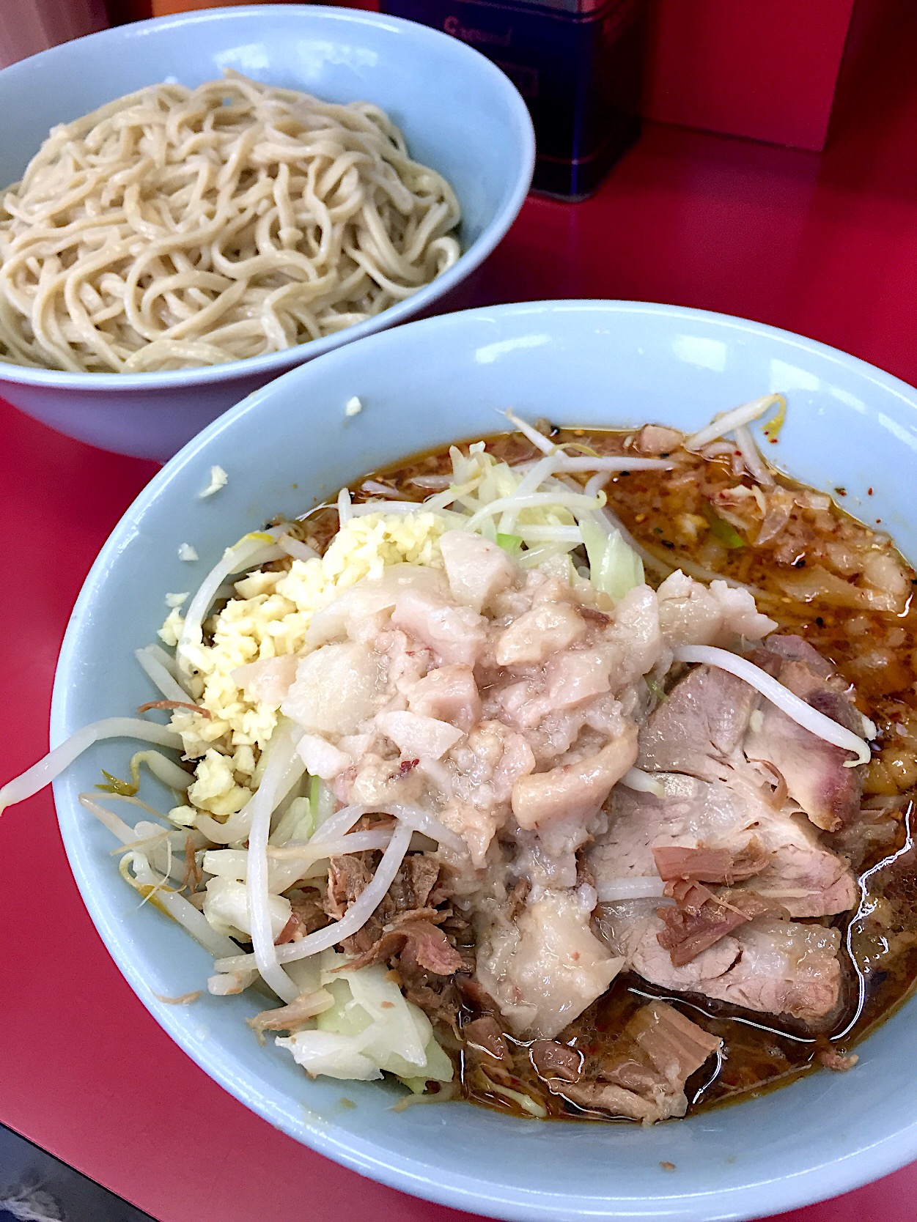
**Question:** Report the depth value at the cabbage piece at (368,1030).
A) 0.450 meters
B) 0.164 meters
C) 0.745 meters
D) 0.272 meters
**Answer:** D)

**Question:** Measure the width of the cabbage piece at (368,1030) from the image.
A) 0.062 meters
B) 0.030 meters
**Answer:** B)

